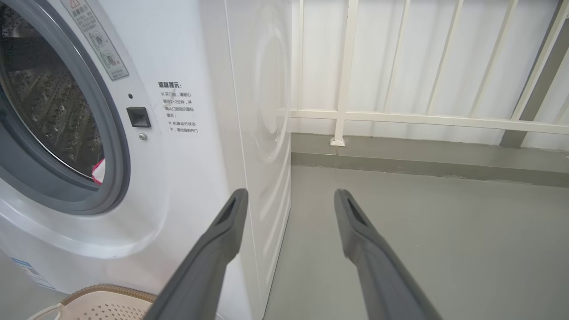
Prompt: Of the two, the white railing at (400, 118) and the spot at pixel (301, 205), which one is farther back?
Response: Farther: the white railing at (400, 118)

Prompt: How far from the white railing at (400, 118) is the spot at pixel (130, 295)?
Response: Best guess: 120.4 cm.

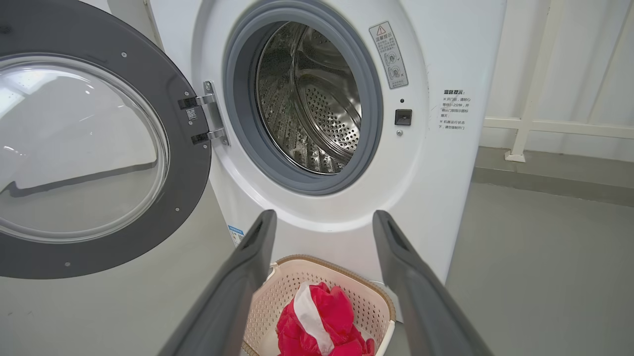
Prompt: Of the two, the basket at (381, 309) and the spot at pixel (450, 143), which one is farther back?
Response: Farther: the basket at (381, 309)

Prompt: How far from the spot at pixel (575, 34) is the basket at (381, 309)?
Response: Best guess: 123.0 cm.

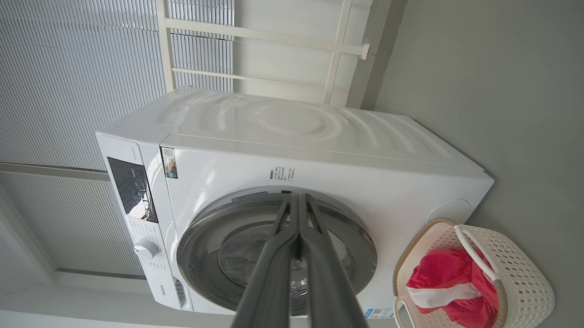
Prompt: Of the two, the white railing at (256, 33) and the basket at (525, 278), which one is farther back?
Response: Farther: the white railing

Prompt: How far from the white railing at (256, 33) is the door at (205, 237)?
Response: Best guess: 107.7 cm.

